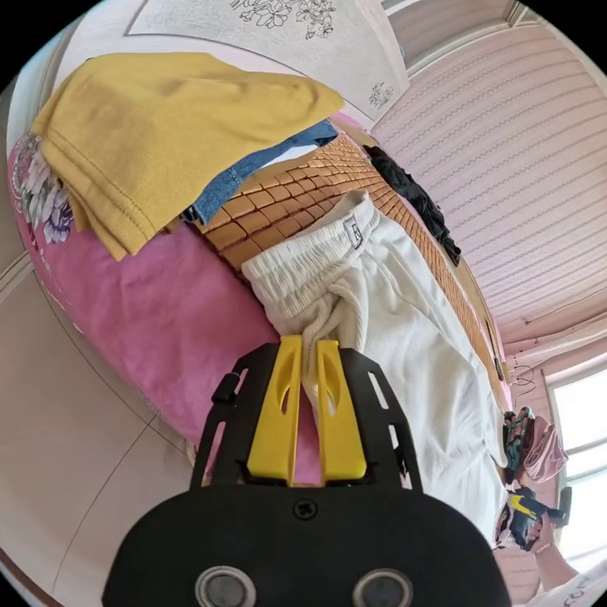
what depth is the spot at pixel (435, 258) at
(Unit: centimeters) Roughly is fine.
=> 84 cm
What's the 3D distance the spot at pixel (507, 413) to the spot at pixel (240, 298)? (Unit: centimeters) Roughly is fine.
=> 157 cm
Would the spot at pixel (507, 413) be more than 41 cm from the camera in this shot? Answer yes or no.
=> yes
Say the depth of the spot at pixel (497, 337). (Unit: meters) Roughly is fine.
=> 1.70 m
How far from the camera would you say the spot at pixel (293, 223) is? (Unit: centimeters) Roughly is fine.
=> 29 cm
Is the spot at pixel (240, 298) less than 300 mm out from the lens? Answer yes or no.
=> yes
